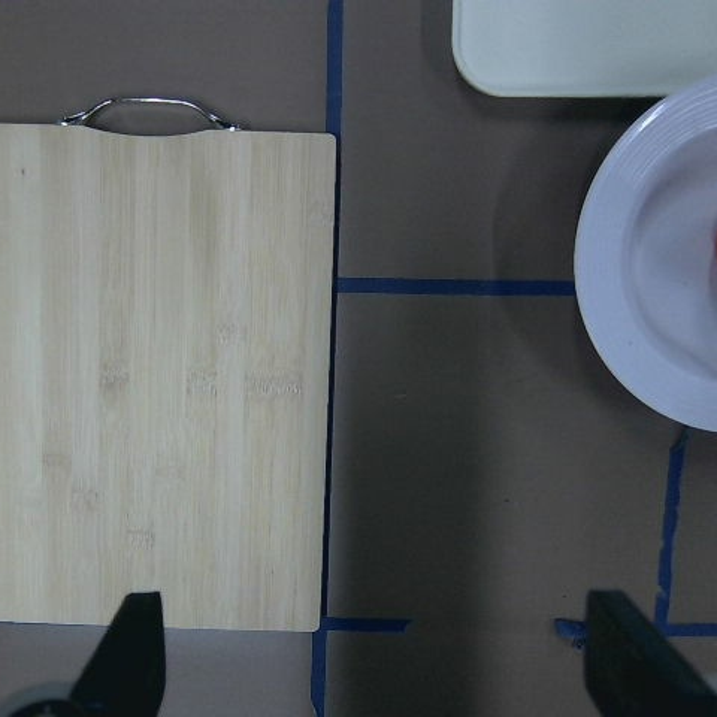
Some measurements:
Prompt: left/right + up/down from the gripper's centerline to the white round plate at <684, 336>
Response: right by 0.229 m and up by 0.042 m

Prompt: Project the fingertip-to-white round plate at <684, 336> vector onto the approach axis: how long is it?
Response: ~0.296 m

